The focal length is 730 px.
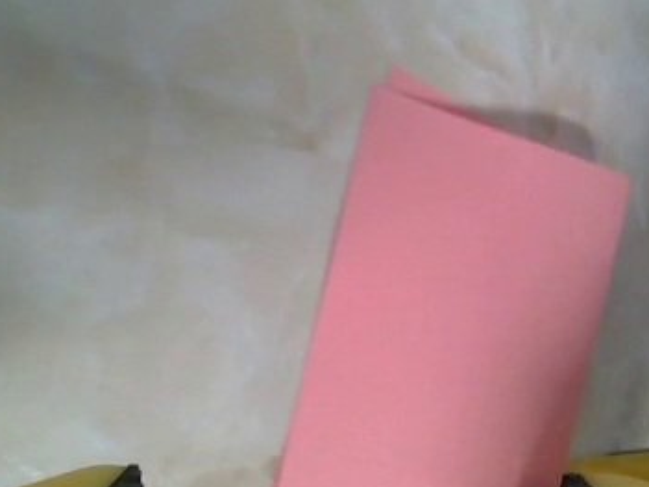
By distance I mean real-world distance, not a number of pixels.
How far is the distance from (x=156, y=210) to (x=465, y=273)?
8.7cm

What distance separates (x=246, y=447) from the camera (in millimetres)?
149

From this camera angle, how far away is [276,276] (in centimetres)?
14.7

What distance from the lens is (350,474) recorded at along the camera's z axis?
0.170 m

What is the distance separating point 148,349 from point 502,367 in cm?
10.5

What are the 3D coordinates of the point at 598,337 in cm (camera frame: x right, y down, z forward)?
(9.1, 3.1, 23.9)

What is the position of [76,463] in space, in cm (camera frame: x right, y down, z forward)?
(-4.2, 3.8, 12.6)

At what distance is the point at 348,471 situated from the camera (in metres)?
0.169

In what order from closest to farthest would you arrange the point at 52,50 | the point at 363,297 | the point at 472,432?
the point at 52,50, the point at 363,297, the point at 472,432

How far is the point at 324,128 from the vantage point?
0.149 meters

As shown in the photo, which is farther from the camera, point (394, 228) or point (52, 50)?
point (394, 228)

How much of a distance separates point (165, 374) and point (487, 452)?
10.3 cm

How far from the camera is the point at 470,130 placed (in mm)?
179

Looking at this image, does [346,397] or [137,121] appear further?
[346,397]

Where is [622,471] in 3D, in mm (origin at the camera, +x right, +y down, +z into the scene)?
(92, 70, 220)

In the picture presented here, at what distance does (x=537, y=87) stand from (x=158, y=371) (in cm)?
12.5

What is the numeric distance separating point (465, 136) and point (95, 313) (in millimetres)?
98

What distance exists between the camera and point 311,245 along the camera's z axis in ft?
0.498

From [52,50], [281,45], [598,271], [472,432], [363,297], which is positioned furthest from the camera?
[598,271]

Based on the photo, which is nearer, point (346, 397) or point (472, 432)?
point (346, 397)

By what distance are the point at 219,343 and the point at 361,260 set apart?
0.127 ft

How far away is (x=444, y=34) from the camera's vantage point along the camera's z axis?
167 mm

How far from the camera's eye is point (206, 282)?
137mm
